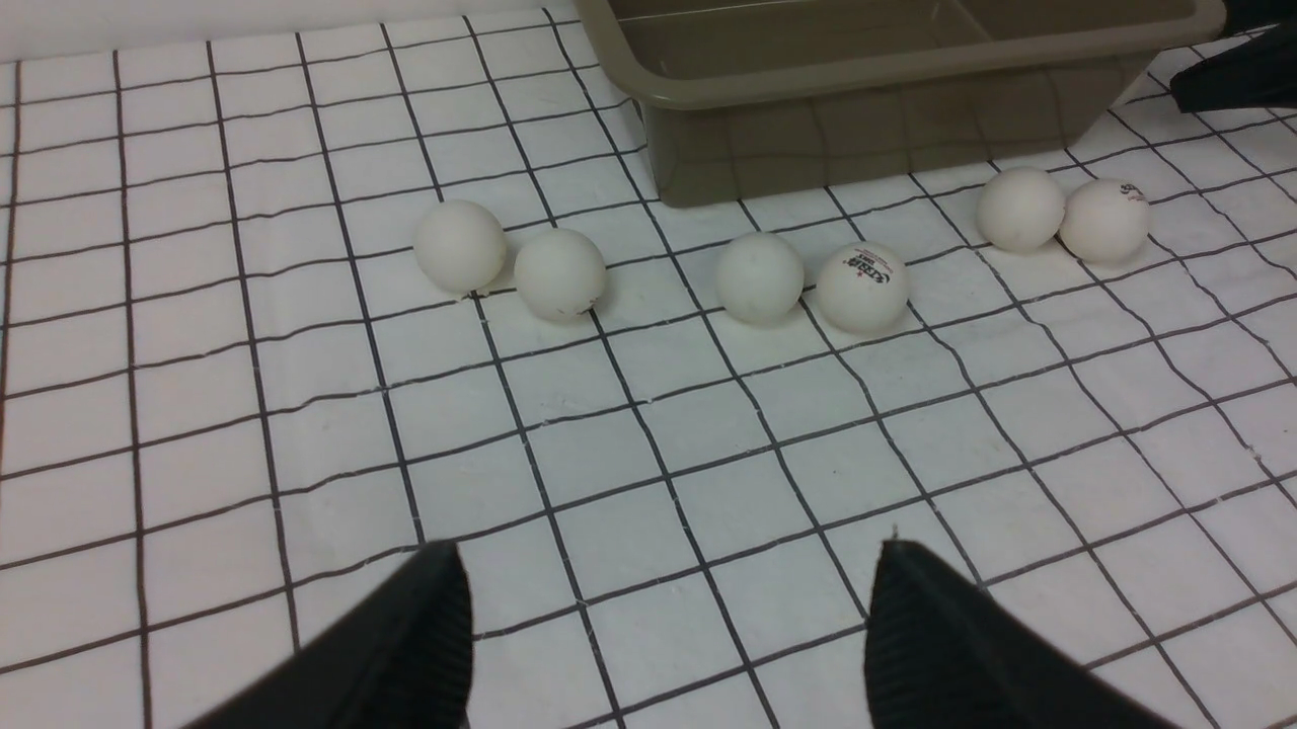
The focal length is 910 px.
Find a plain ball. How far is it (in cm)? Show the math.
Position in the image: (758, 266)
Opposite edges: (760, 233), (760, 324)
Size in pixels = 324 − 233 = 91 px
True size ≈ 4.1 cm
Distance from the camera = focal length × true size ÷ size in pixels = 910 × 4.1 ÷ 91 = 41.0 cm
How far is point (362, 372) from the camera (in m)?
0.390
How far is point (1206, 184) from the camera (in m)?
0.512
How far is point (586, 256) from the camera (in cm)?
39.7
